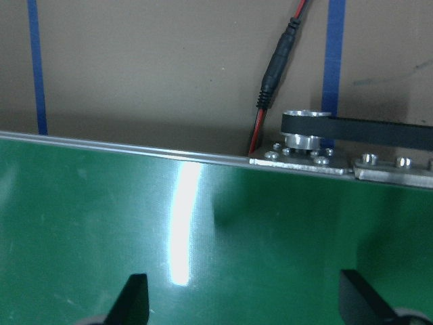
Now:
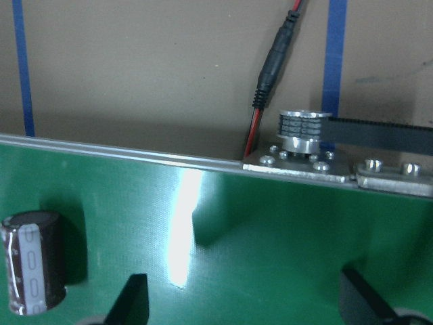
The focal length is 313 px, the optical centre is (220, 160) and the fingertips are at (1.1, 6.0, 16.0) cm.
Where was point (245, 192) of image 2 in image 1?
[250, 185]
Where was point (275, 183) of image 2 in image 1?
[278, 175]
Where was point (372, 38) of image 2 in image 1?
[368, 43]
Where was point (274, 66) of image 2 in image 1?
[277, 69]
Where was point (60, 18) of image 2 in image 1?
[74, 24]
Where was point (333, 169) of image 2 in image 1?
[333, 163]
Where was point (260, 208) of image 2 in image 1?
[264, 200]
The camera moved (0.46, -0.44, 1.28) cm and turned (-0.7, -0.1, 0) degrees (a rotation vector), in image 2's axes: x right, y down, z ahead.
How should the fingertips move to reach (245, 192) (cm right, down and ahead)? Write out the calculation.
Match in image 1: (250, 185)
Lens distortion: small
Corrected for the turn = (250, 185) rotated by (0.7, 0.1, 0) degrees = (251, 181)
Shift in y = 181 − 192 = -11 px
Pixels from centre = 181 − 160 = 21 px
Depth = (focal length × move down − pixels from centre × move ahead) ÷ shift = (313 × (-0.44) − 21 × 1.28) ÷ (-11) = (-137.72 − 26.88) ÷ (-11) = -164.6 ÷ (-11) = 15.0 cm
Right of the camera = (x − centre x) × depth ÷ focal length = (245 − 220) × 15.0 ÷ 313 = 1.2 cm
Down from the camera = (y − centre y) × depth ÷ focal length = (192 − 160) × 15.0 ÷ 313 = 1.5 cm
Offset = (right, down, depth) − fingertips = (1.2, 1.5, 15.0) − (1.1, 6.0, 16.0) = (0.1, -4.5, -1.0) cm
Would closing now pinch that exact spot? no
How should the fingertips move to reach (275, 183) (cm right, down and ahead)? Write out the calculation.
Match in image 1: (278, 175)
Lens distortion: small, but there's too little parallax to triangulate reliably
Depth ≈ 14.1 cm
Right of the camera = (x − centre x) × depth ÷ focal length = (275 − 220) × 14.1 ÷ 313 = 2.5 cm
Down from the camera = (y − centre y) × depth ÷ focal length = (183 − 160) × 14.1 ÷ 313 = 1.0 cm
Offset = (right, down, depth) − fingertips = (2.5, 1.0, 14.1) − (1.1, 6.0, 16.0) = (1.4, -5.0, -1.9) cm
Would closing now pinch that exact spot? no
